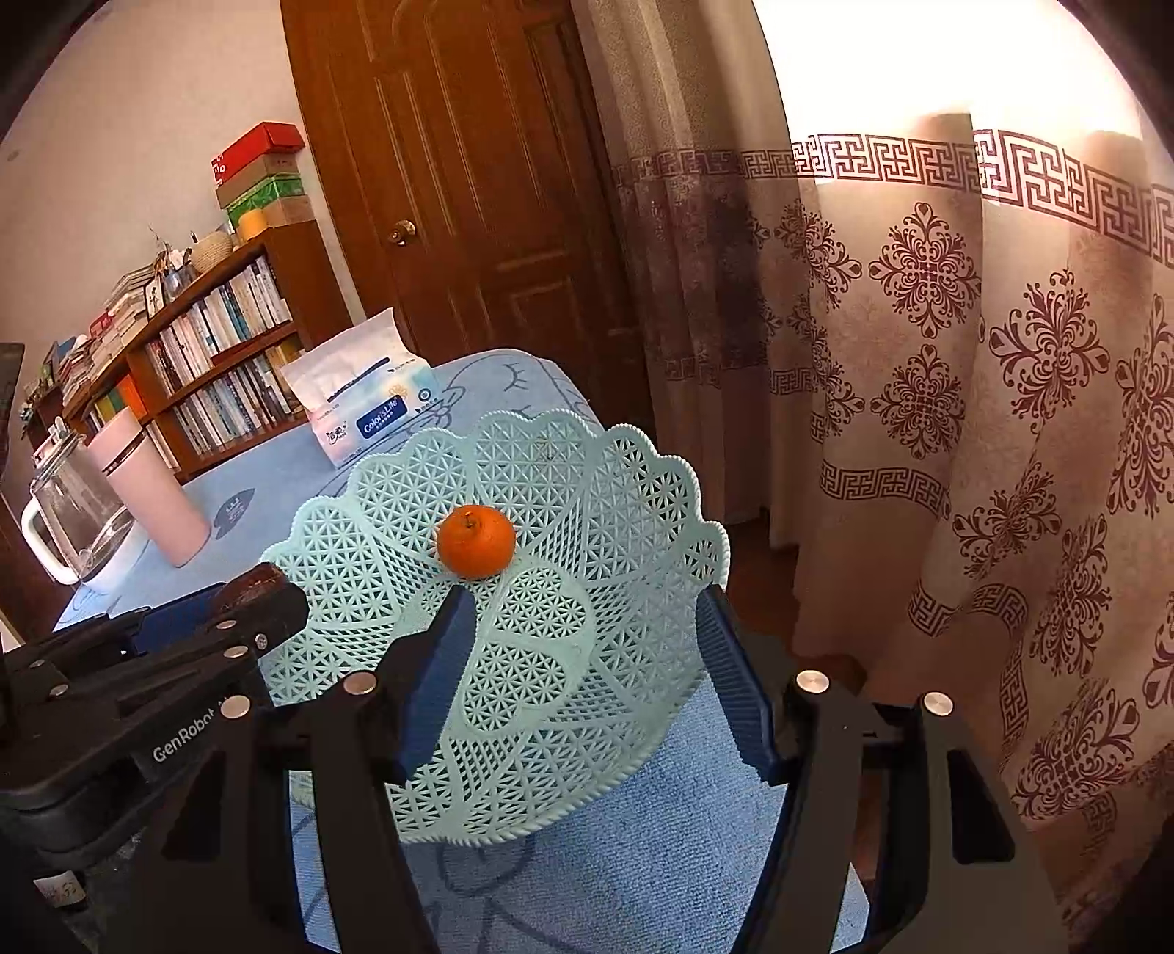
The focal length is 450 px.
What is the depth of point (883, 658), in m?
0.441
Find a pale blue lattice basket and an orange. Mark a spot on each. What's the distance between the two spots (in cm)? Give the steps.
Pale blue lattice basket: pixel (585, 660), depth ~ 18.2 cm
Orange: pixel (475, 538), depth ~ 21.3 cm
Difference across the image ~ 7.2 cm
Depth difference = 21.3 - 18.2 = 3.1 cm
Straight-line distance = sqrt(difference across the image**2 + depth difference**2) = sqrt(7.2**2 + 3.1**2) = 7.8 cm
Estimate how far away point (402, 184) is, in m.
0.956
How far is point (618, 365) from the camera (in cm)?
129.1
